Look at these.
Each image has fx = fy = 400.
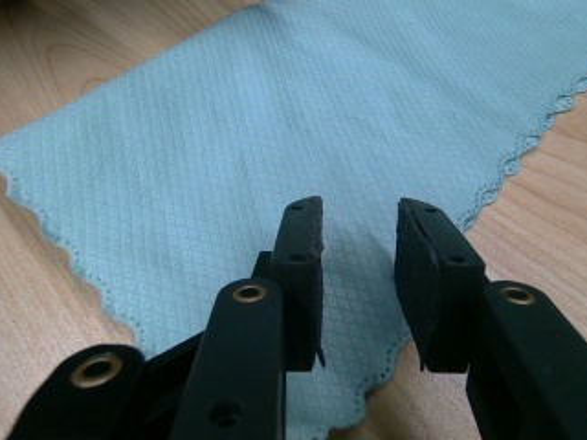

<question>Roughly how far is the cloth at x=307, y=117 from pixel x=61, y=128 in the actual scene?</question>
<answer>3.2 inches</answer>
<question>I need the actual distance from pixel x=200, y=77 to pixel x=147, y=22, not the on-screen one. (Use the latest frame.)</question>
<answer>1.9 inches</answer>
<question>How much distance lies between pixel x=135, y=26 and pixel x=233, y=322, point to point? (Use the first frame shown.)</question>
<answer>6.3 inches</answer>
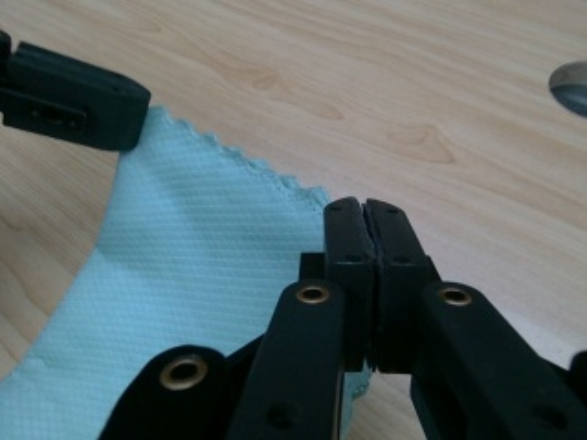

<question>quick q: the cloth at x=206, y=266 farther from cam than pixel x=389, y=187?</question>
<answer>Nope</answer>
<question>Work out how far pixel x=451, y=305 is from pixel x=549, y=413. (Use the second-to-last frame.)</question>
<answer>1.0 inches</answer>
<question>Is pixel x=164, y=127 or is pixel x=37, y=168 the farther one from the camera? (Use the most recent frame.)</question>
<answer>Pixel x=37, y=168</answer>
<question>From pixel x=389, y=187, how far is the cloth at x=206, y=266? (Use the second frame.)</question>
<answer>4.0 inches</answer>
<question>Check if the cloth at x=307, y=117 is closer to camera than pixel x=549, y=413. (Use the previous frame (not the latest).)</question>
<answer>Nope</answer>
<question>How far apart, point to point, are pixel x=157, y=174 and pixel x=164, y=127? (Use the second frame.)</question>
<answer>0.7 inches</answer>
